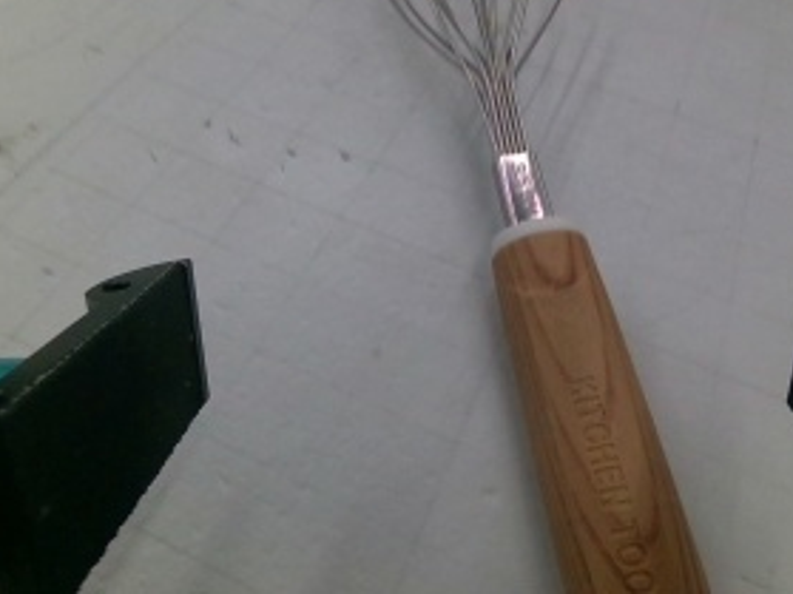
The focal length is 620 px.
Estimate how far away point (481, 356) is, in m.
0.14
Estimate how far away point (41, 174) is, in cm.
15.4
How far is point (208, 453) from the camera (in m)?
0.12
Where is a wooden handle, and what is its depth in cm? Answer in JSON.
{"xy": [618, 515], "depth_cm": 10.4}
